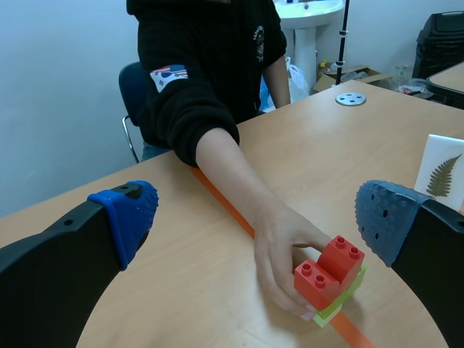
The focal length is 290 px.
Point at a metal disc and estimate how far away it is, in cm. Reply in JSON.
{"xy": [350, 98], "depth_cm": 75.6}
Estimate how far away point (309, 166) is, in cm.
54.5
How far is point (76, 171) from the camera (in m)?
0.944
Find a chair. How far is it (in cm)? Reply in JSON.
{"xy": [131, 88], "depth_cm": 88.0}
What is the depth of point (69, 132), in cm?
89.0
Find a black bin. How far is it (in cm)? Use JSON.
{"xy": [440, 39], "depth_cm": 193.1}
